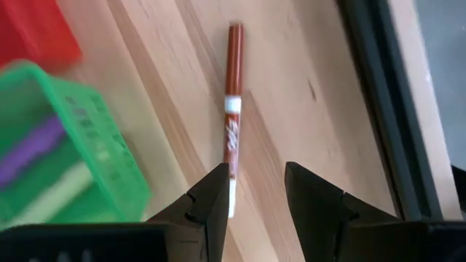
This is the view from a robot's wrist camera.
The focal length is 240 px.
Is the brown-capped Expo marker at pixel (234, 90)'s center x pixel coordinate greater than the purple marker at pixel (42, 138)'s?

yes

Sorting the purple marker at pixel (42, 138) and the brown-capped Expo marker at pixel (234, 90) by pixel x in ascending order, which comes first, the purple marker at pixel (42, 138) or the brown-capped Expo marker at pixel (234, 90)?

the purple marker

